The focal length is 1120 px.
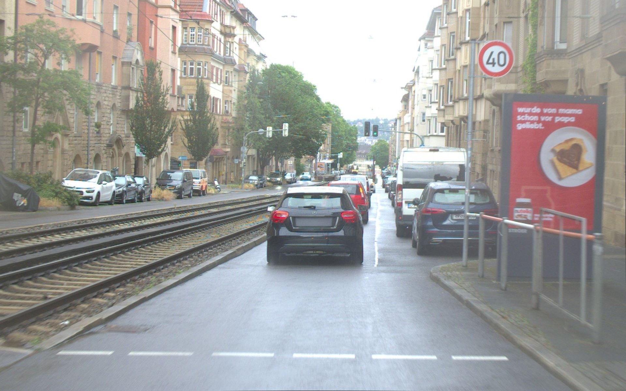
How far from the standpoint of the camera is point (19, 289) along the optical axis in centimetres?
1547

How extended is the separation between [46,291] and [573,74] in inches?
845

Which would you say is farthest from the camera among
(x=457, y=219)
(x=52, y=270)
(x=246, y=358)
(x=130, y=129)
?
(x=130, y=129)

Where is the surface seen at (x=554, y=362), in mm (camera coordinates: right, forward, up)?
(1906, 8747, -1328)

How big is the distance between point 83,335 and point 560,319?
4.73 m

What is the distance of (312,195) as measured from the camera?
1984 centimetres

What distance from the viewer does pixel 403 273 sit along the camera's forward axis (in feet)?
58.7

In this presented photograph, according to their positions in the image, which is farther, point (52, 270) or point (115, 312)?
point (52, 270)

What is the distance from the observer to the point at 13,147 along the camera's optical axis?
52329 millimetres

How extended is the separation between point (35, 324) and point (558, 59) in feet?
80.1

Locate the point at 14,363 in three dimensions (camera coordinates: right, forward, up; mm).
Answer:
(-2379, 8976, -1375)

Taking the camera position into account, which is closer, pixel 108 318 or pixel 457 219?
pixel 108 318

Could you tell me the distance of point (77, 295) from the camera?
1372cm

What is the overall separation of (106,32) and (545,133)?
52693 millimetres

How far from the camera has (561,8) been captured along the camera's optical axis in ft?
109

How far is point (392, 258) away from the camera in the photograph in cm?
2125

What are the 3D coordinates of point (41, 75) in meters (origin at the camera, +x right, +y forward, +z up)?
(-11.08, 45.96, 4.76)

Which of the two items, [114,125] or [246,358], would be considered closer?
[246,358]

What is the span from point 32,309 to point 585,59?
22390 millimetres

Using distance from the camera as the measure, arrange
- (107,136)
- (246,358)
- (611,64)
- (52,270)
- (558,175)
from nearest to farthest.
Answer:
(246,358), (558,175), (52,270), (611,64), (107,136)

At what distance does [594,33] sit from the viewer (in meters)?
31.0

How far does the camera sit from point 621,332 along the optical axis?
1022 cm

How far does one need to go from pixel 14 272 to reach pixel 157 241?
31.7 feet
